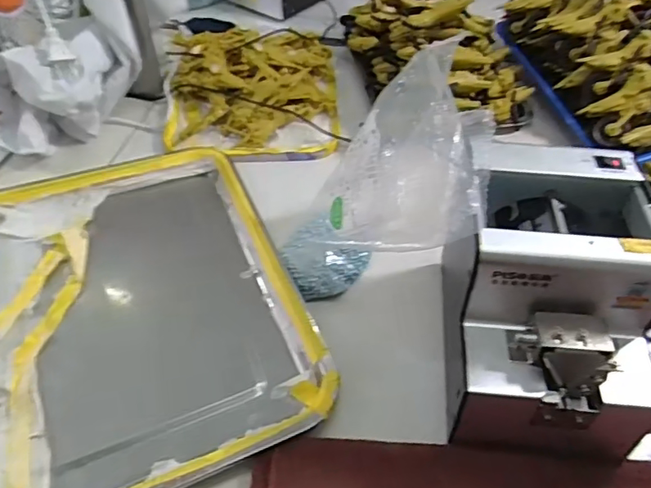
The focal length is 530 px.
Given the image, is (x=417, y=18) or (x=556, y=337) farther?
(x=417, y=18)

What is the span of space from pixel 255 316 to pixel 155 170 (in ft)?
0.71

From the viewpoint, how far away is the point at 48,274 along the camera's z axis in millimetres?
490

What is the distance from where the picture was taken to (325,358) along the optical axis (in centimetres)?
40.8

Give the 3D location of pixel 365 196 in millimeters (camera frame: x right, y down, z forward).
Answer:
(33, -39, 430)

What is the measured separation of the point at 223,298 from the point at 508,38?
0.54 meters

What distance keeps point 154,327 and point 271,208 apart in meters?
0.16

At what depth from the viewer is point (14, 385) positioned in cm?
41.7

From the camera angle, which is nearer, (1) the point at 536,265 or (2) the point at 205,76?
(1) the point at 536,265

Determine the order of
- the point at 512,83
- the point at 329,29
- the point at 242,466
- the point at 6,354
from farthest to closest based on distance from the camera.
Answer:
the point at 329,29, the point at 512,83, the point at 6,354, the point at 242,466

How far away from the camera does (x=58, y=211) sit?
1.774 feet

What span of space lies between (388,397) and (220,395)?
0.13 m

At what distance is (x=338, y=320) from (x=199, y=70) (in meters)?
0.39

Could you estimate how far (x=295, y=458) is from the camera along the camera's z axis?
0.37 metres

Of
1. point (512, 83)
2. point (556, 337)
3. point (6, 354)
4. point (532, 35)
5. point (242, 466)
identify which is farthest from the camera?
point (532, 35)

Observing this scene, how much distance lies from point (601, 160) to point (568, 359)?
0.15 metres

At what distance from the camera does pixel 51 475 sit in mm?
371

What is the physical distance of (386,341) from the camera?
0.45 metres

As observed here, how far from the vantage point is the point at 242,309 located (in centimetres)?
46.6

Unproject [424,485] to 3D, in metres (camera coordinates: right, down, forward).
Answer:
(0.067, 0.160, 0.354)

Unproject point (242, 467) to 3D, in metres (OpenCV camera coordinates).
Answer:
(-0.055, 0.150, 0.368)

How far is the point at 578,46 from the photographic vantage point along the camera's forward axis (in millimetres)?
609

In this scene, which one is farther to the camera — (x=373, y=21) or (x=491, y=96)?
(x=373, y=21)
